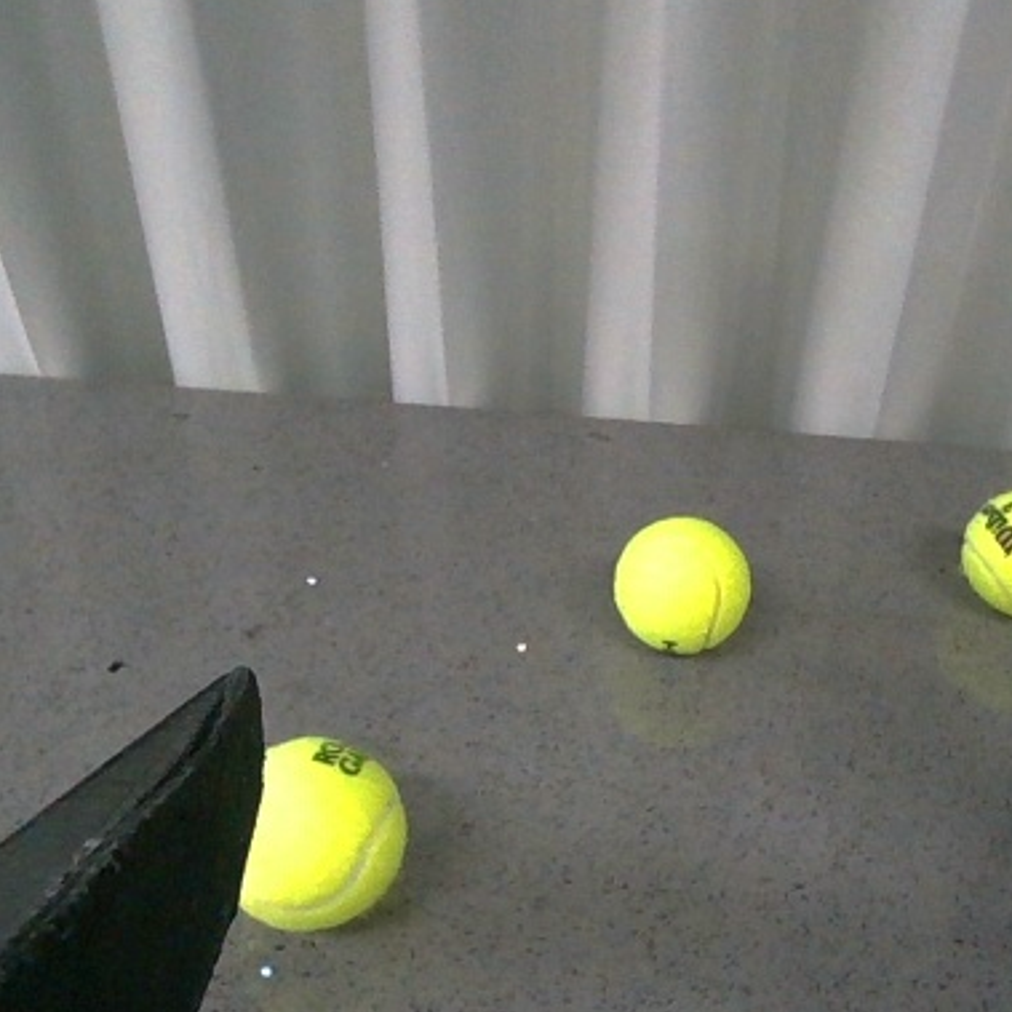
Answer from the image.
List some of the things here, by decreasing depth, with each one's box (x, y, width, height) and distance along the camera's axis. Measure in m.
yellow tennis ball: [614, 515, 136, 139], 0.506 m
yellow tennis ball: [240, 737, 166, 195], 0.364 m

